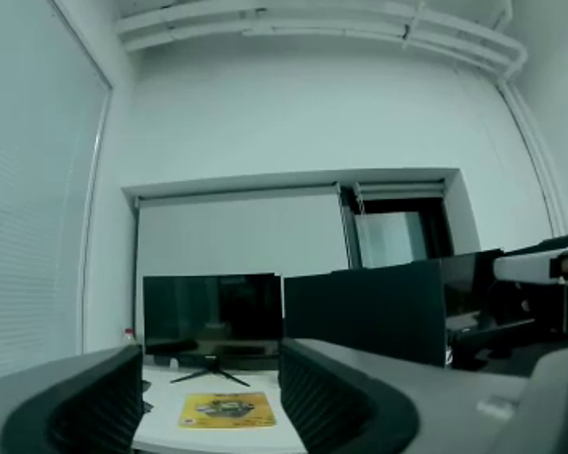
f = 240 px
The camera depth at the spot at pixel (x=162, y=7) is 3.8 feet.
The spot at pixel (x=294, y=252) lies at roughly 4.6 feet from the camera.
Of the spot at pixel (x=357, y=161) and the spot at pixel (x=406, y=251), the one nearer the lens is the spot at pixel (x=357, y=161).
The range from the camera to the spot at pixel (x=29, y=217) is 1.8 feet.
